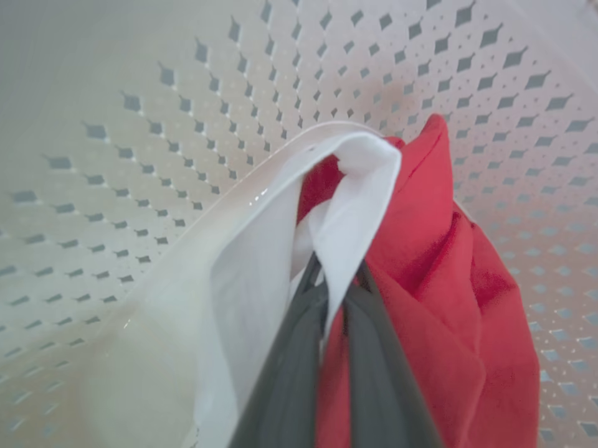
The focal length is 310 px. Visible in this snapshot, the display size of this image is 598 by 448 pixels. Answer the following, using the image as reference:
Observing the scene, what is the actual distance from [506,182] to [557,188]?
2.3 cm

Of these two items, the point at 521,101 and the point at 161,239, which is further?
the point at 161,239

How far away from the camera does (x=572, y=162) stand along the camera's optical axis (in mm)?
117

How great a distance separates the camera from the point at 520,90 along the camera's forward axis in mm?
114

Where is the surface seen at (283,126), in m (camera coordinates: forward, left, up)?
(0.178, 0.008, 0.056)

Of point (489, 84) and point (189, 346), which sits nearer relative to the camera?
point (489, 84)

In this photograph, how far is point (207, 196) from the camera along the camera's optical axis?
0.17 meters

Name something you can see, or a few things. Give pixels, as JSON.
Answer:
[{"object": "clothing", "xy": [432, 261]}]

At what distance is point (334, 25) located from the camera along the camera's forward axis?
126 millimetres

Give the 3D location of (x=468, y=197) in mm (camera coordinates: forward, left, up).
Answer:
(169, -102, 16)

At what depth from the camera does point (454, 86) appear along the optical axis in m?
0.13

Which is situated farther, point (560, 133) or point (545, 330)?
point (545, 330)

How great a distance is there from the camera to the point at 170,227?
16.6 cm

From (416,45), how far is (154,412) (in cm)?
23.4

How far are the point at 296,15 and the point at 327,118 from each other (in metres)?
0.07

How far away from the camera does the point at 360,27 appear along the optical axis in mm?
127

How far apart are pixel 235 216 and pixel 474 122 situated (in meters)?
0.14

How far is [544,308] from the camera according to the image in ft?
0.48
